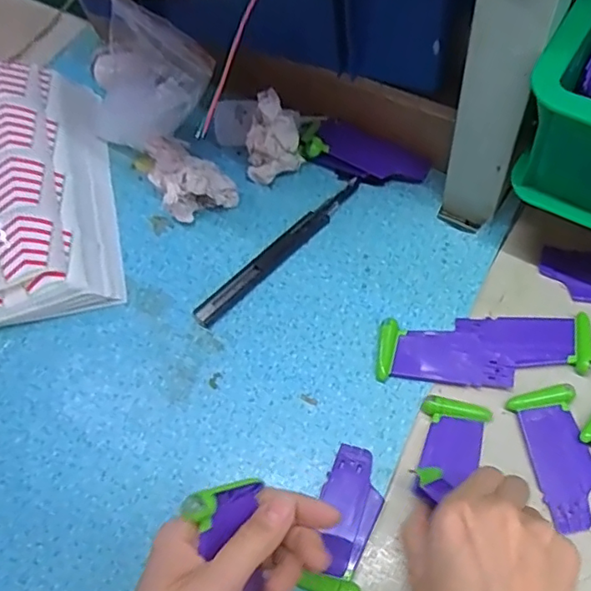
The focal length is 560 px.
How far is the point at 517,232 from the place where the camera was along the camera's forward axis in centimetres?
41.3

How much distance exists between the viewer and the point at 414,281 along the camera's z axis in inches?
15.94

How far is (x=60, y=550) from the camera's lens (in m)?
0.34

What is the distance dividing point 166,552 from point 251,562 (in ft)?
0.12

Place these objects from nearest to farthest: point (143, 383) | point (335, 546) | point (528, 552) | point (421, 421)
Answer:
point (528, 552)
point (335, 546)
point (421, 421)
point (143, 383)

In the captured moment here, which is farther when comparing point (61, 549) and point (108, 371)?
point (108, 371)

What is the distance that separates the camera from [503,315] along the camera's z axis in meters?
0.38

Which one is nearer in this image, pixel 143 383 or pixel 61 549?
pixel 61 549

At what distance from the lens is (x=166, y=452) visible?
36.4 cm

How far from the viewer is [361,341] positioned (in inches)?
15.20

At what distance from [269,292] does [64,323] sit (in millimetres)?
144

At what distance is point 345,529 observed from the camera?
316mm

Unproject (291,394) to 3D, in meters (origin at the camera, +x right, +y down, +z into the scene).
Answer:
(-0.001, 0.069, 0.373)

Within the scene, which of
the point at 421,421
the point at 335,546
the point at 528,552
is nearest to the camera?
the point at 528,552

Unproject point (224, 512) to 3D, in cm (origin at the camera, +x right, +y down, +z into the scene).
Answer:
(-3.2, 10.1, 25.1)

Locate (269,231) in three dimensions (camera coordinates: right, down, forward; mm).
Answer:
(-16, -43, 441)

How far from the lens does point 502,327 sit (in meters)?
0.37

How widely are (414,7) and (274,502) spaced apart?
0.29 meters

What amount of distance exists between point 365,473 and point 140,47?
0.35 m

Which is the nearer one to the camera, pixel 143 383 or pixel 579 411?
pixel 579 411

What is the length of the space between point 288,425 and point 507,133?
22.8cm

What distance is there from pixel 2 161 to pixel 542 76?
0.37 metres

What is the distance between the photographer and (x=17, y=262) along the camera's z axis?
41.0cm
